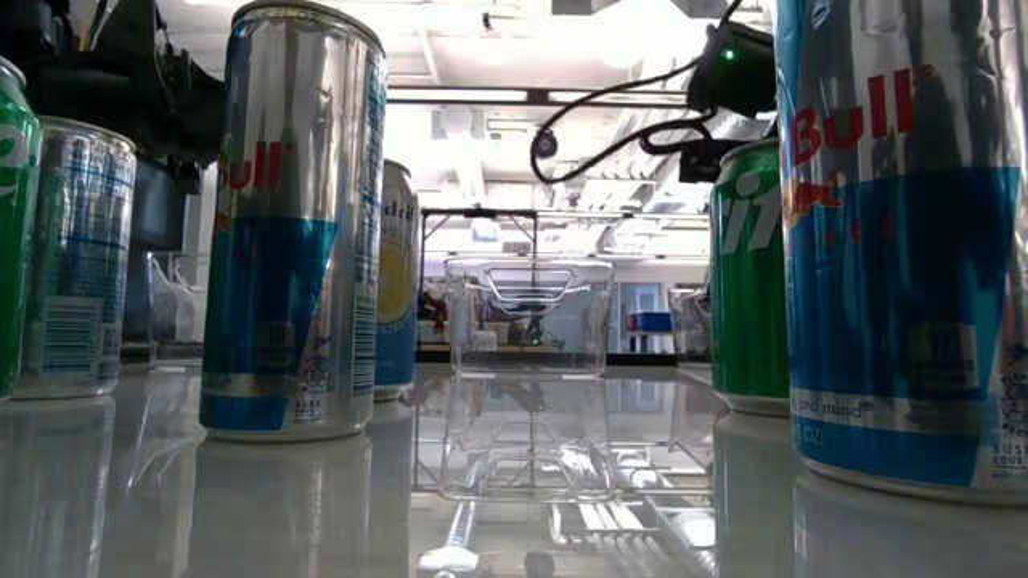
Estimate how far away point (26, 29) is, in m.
0.374
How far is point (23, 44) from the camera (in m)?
0.379
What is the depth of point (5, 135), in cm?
37.1
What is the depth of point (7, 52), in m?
0.378
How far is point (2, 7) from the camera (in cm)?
36.4
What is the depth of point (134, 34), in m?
0.334
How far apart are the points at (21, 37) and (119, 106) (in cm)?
8.3
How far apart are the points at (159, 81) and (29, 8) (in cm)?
13.5
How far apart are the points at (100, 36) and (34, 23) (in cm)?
3.9
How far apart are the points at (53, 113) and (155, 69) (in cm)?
10.1
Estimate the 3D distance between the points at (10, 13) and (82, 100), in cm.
7.4
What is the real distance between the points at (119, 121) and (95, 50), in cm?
5.6
